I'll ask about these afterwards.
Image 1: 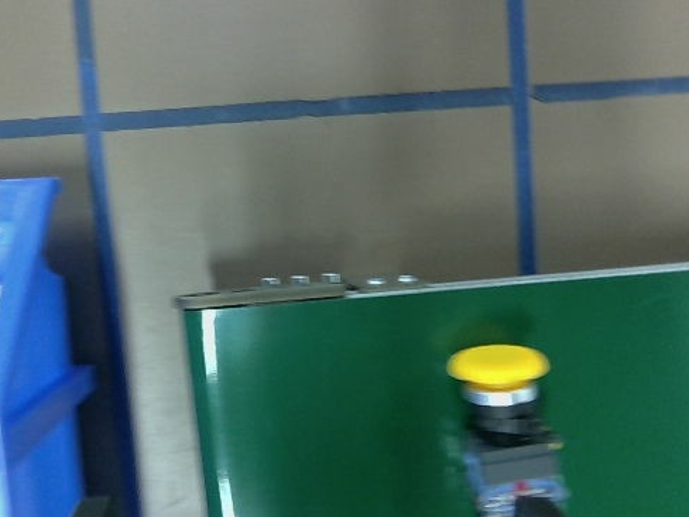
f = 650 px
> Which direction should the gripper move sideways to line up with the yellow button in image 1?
Right
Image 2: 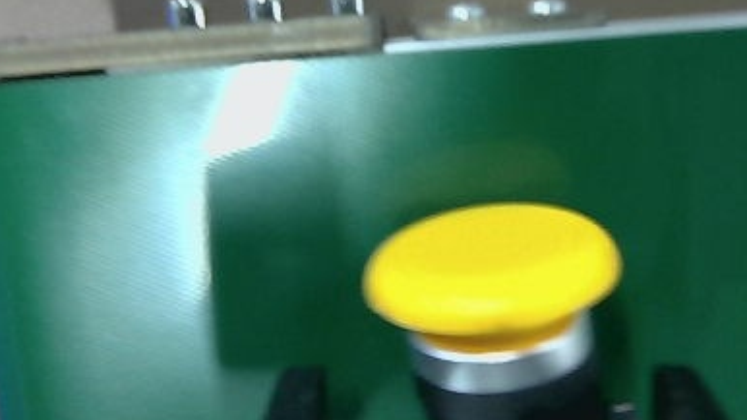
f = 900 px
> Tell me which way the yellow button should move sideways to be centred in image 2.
Left
